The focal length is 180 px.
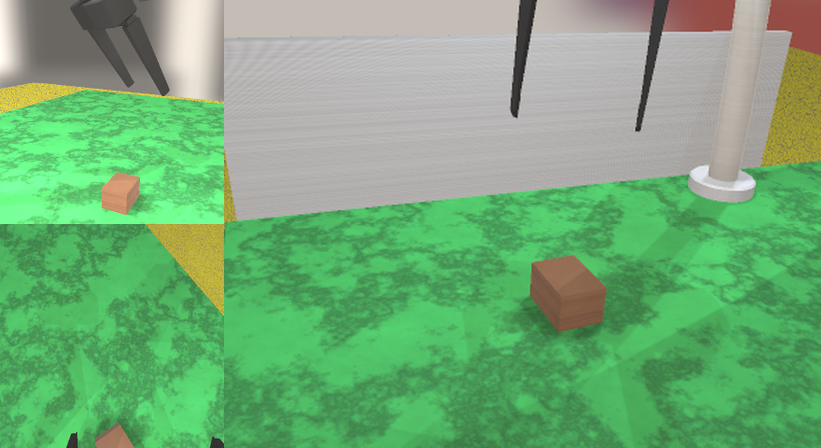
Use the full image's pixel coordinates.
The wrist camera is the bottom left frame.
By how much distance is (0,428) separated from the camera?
298mm

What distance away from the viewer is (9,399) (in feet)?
1.029

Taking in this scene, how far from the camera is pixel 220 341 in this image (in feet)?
1.213

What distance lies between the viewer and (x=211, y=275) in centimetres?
132.4

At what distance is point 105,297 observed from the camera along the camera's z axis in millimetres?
391

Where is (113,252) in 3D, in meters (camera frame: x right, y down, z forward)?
(0.001, -0.190, 0.431)

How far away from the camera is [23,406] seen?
1.020 ft

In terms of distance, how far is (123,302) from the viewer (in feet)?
1.276

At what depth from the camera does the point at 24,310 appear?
1.223 feet

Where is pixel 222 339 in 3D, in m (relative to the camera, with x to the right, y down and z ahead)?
(0.212, 0.008, 0.371)

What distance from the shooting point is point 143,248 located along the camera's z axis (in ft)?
1.436

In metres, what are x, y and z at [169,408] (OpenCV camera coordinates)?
(0.099, 0.125, 0.323)
